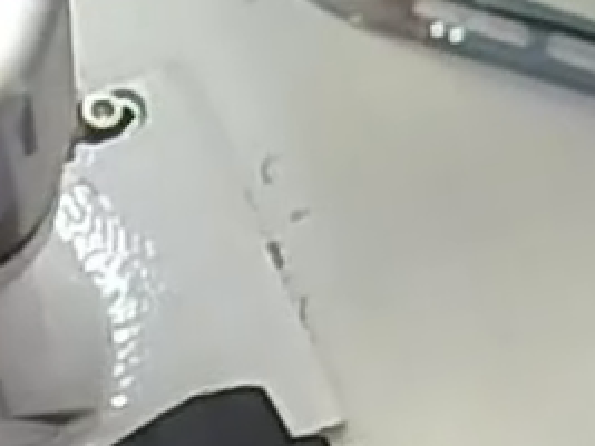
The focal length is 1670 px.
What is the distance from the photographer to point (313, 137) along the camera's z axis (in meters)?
0.420

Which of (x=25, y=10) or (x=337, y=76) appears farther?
(x=337, y=76)

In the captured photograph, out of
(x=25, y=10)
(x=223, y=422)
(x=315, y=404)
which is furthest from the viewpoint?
(x=315, y=404)

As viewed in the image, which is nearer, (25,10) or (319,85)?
(25,10)

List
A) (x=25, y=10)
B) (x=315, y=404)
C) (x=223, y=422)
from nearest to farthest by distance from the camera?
(x=25, y=10)
(x=223, y=422)
(x=315, y=404)

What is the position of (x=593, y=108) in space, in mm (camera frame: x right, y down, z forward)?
(76, -30, 430)

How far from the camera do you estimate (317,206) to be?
41.4cm

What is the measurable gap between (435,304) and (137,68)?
0.096m

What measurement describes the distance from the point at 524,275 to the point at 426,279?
0.081 ft

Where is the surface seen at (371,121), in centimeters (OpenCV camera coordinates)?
(1.9, -2.6, 42.4)

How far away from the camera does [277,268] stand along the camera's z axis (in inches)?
16.04

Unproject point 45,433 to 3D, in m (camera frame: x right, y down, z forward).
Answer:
(-0.057, 0.047, 0.380)

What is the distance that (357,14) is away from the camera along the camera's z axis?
1.432 ft

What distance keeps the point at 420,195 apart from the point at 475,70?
0.040 meters

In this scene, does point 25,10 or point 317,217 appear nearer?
point 25,10

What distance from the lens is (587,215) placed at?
42.0cm

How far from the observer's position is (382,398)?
397 millimetres

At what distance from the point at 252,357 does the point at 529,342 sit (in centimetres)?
6.8

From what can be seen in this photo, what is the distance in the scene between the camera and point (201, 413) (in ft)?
1.163

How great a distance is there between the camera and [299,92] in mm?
425

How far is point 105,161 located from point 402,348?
0.085 meters

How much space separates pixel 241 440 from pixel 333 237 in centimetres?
7.3

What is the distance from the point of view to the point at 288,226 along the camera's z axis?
0.412m
